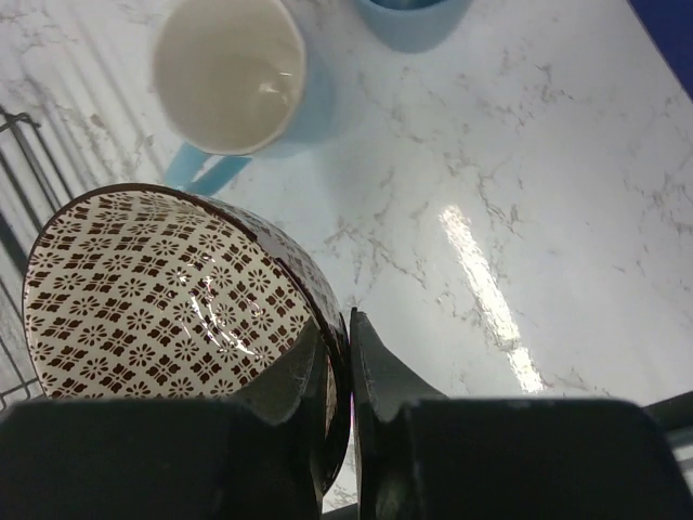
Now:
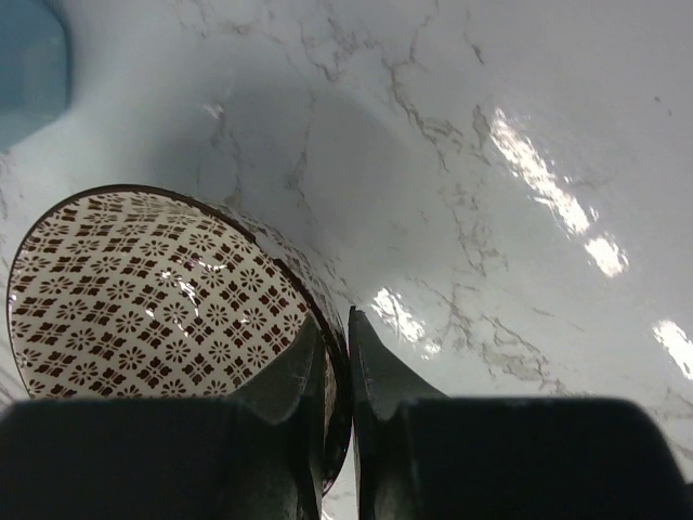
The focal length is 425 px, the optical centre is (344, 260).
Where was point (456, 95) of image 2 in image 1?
[506, 198]
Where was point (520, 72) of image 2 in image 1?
[536, 196]
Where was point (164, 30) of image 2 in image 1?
[379, 128]
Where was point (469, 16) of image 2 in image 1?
[520, 167]
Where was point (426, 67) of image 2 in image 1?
[496, 182]
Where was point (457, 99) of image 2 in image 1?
[506, 199]
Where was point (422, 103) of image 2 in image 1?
[490, 197]
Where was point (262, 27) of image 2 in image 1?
[428, 142]
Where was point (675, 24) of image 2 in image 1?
[597, 196]
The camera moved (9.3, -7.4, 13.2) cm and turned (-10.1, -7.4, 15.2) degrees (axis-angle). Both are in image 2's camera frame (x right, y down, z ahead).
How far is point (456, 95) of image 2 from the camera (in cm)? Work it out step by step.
Match in image 1: (506, 198)
Lens distortion: small
Corrected for the turn = (506, 198) rotated by (10.1, 7.4, -15.2) degrees = (547, 59)
Shift in x = 547 - 456 = 91 px
Pixels from centre = 547 - 344 = 203 px
Depth = (focal length · move right - pixels from centre · move ahead) / shift = (425 · 9.3 - 203 · 13.2) / 91 = (3952.5 - 2679.6) / 91 = 1272.9 / 91 = 14.0 cm
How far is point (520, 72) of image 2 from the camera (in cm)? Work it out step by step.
Match in image 1: (536, 196)
Lens distortion: small
Corrected for the turn = (536, 196) rotated by (10.1, 7.4, -15.2) degrees = (582, 46)
Shift in x = 582 - 520 = 62 px
Pixels from centre = 582 - 344 = 238 px
Depth = (focal length · move right - pixels from centre · move ahead) / shift = (425 · 9.3 - 238 · 13.2) / 62 = (3952.5 - 3141.6) / 62 = 810.9 / 62 = 13.1 cm
